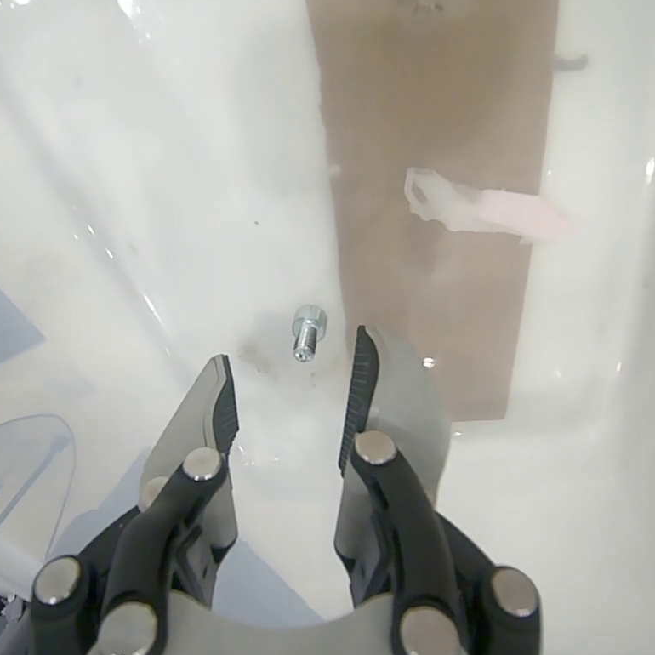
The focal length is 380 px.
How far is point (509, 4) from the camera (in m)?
0.089
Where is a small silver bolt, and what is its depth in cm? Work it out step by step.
Position in the image: (304, 330)
Edge pixels: (309, 304), (309, 361)
Size in the image = 361 - 304 = 57 px
Physical size ≈ 2.2 cm
Depth = focal length * physical size / size in the image = 380 * 2.2 / 57 = 14.7 cm
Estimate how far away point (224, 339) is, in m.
0.157
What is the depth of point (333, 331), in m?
0.150
